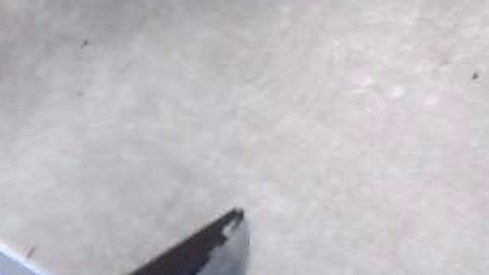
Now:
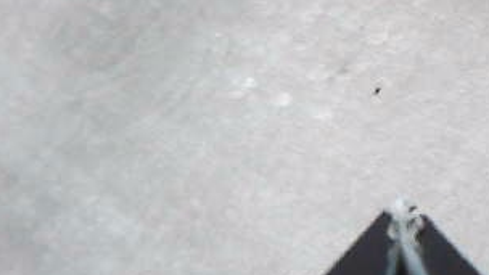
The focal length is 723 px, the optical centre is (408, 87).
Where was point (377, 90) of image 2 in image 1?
[475, 76]
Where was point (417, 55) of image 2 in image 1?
out of view
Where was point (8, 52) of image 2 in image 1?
[174, 76]
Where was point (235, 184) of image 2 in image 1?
[366, 164]
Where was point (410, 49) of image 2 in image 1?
out of view
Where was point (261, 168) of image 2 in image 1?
[385, 149]
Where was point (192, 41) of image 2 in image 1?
[317, 51]
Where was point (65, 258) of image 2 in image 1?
hidden
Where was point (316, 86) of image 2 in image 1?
[423, 77]
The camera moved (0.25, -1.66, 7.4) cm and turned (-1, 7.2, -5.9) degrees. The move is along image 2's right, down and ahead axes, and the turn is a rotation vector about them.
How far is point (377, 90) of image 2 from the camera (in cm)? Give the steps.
In image 1: (475, 76)
Lens distortion: small
Without the rotation = (475, 76) rotated by (1, -7.2, 5.9) degrees = (386, 66)
Disparity in y = 66 - 90 = -24 px
Pixels from centre = 66 - 87 = -21 px
Depth = (focal length × move down - pixels from centre × move ahead) / disparity = (723 × (-1.66) - (-21) × 7.4) / (-24) = (-1200.18 - (-155.4)) / (-24) = -1044.78 / (-24) = 43.5 cm
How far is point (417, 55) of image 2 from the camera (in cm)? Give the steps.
In image 1: out of view, so can't triangulate
Estimated depth ≈ 43.5 cm
